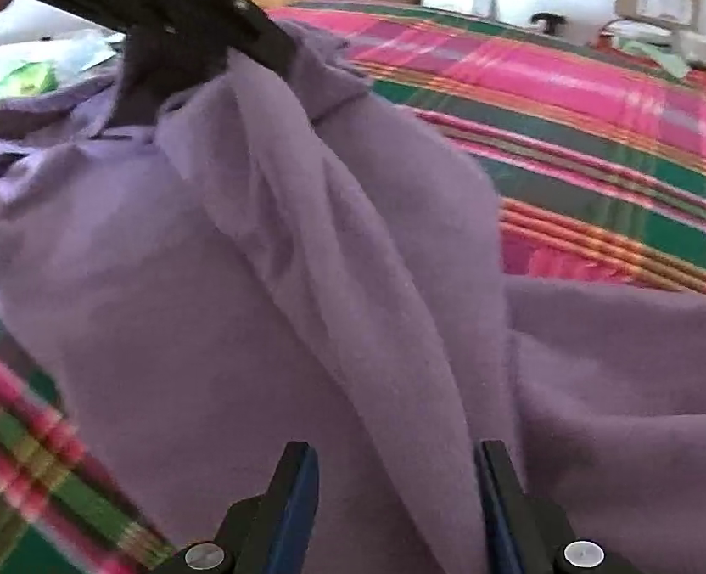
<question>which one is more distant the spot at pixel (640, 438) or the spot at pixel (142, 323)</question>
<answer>the spot at pixel (142, 323)</answer>
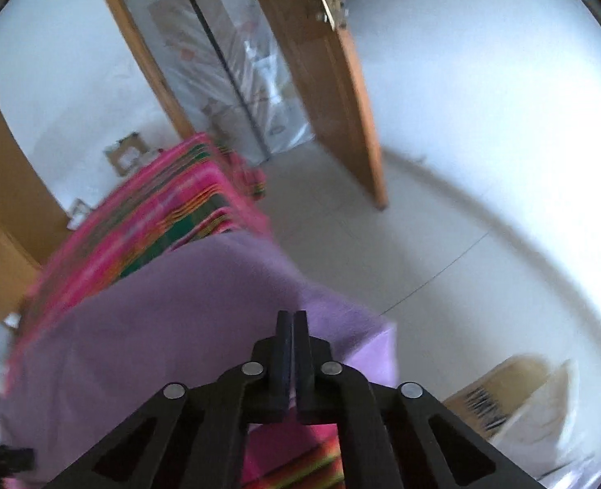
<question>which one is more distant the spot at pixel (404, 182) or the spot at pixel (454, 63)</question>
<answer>the spot at pixel (404, 182)</answer>
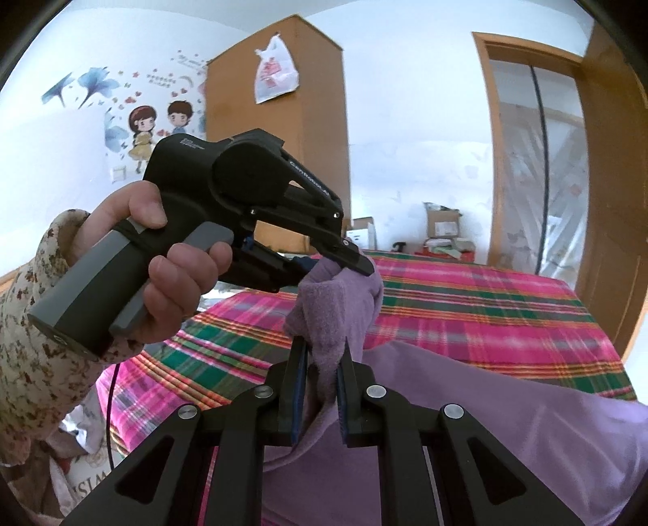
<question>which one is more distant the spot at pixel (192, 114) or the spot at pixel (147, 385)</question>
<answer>the spot at pixel (192, 114)</answer>
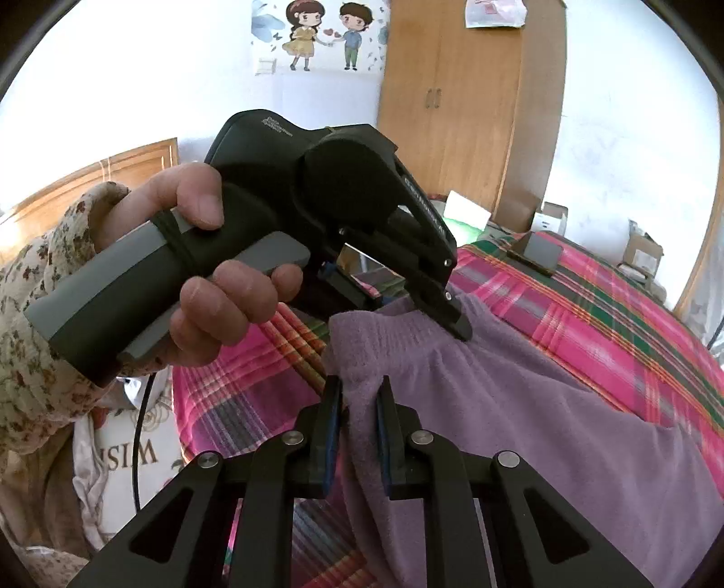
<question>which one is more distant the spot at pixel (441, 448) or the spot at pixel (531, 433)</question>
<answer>the spot at pixel (531, 433)</answer>
